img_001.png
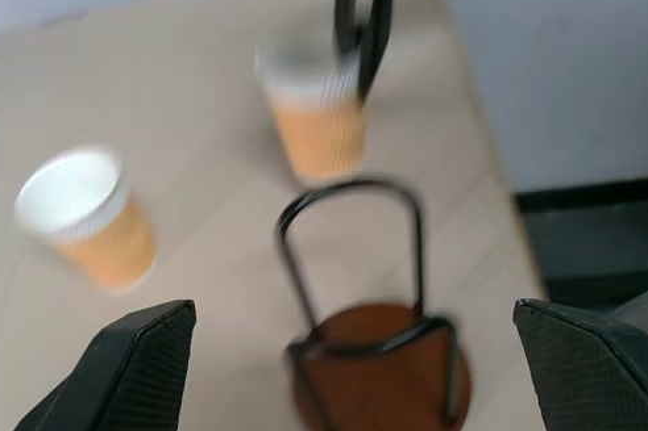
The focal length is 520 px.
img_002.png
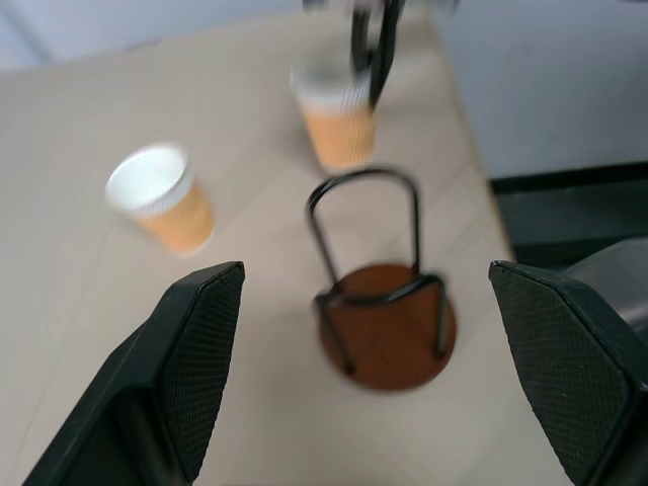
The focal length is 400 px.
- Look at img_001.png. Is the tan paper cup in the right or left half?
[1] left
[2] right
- [1] left
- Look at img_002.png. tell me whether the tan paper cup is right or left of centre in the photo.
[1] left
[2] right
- [1] left
